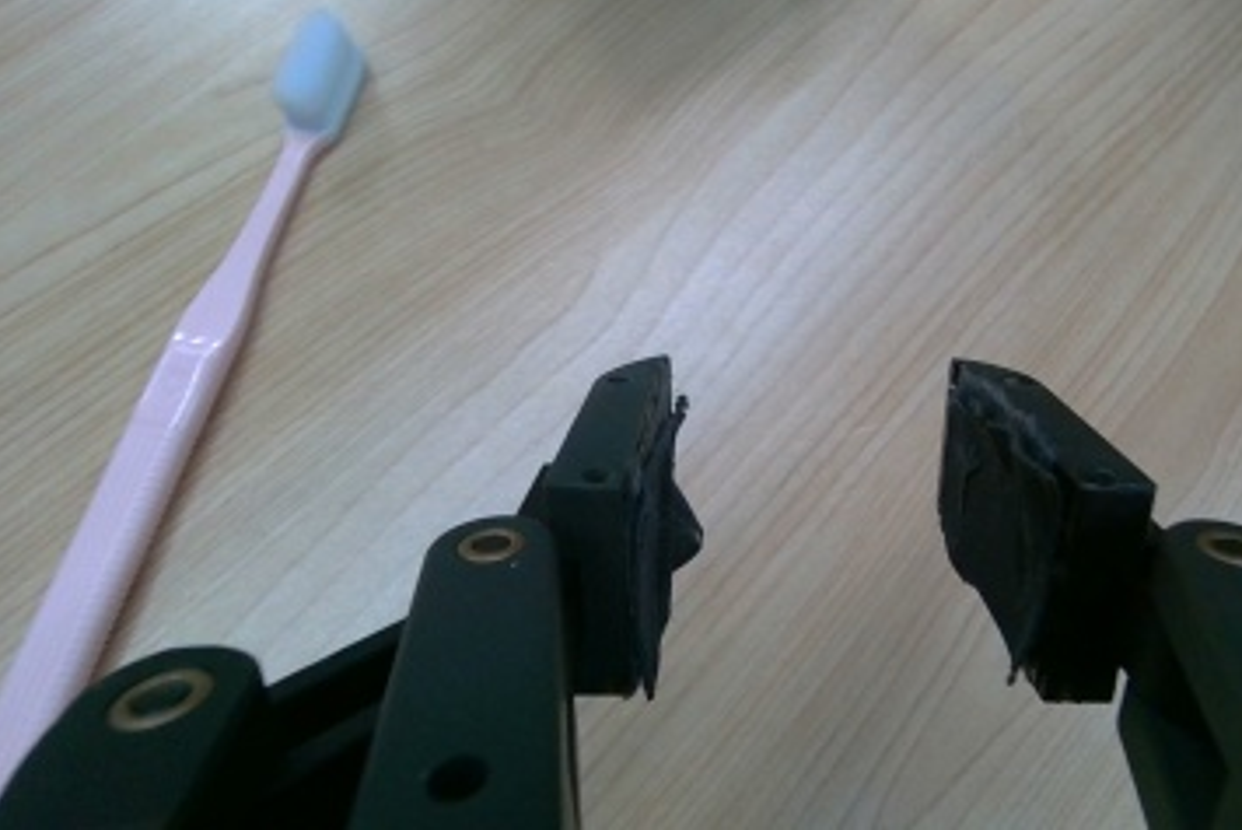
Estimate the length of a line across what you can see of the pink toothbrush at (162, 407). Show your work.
Actual size ≈ 1.3 cm
Endpoints: (140, 397), (201, 425)
Size in pixels = √((201 − 140)² + (425 − 397)²) = 67 px
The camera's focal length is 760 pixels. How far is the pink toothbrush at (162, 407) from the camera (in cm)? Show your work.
Depth = focal length × actual size ÷ size in pixels = 760 × 1.3 ÷ 67 = 14.7 cm
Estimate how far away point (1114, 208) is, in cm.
20.6
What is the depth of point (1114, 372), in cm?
19.2
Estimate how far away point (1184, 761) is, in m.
0.066
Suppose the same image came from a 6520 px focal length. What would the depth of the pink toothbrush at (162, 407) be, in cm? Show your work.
Depth = focal length × actual size ÷ size in pixels = 6520 × 1.3 ÷ 67 = 126.5 cm
